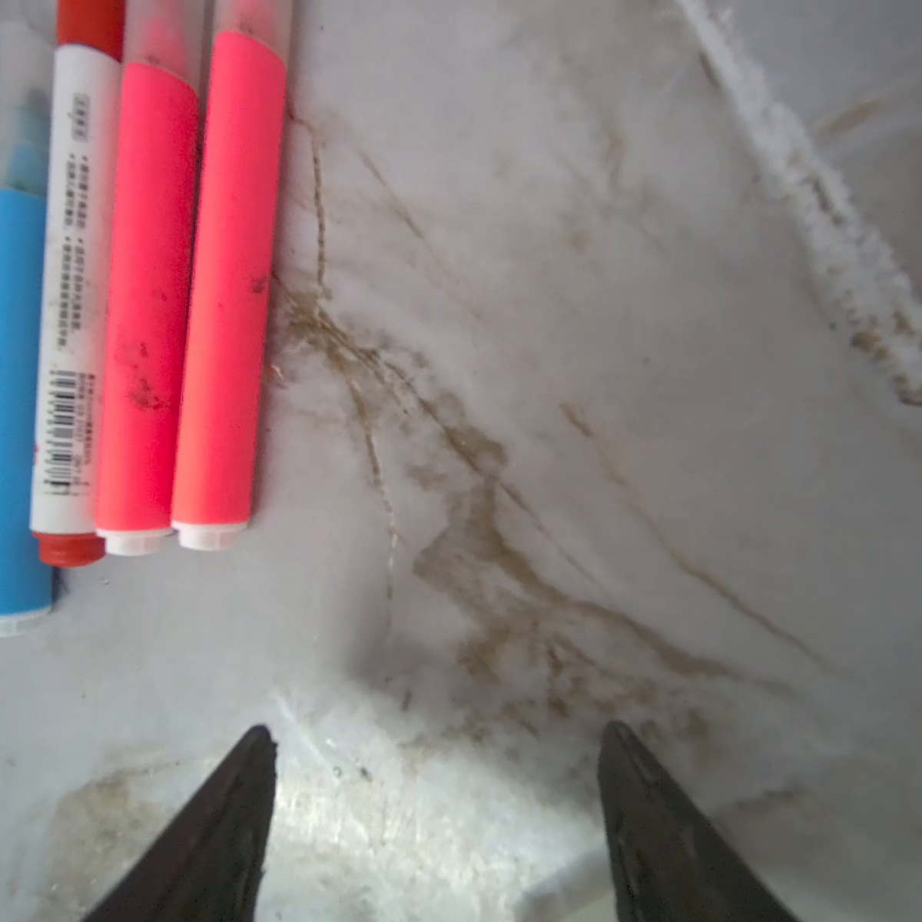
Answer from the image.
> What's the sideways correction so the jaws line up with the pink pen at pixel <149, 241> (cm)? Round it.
left 6 centimetres
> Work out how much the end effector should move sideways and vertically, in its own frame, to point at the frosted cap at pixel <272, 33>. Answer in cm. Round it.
left 3 centimetres / up 11 centimetres
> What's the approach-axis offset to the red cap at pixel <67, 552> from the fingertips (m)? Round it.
0.03 metres
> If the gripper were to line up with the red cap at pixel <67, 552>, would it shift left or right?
left
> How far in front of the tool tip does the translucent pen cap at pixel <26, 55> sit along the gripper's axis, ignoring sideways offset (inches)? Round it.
4 inches
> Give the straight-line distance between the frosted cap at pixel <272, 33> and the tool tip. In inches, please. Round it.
5 inches
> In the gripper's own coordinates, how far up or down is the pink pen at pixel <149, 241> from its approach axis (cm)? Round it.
up 8 centimetres
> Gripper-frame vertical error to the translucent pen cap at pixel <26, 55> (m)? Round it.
up 0.11 metres
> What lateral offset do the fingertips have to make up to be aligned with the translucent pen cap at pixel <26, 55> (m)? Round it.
left 0.10 metres
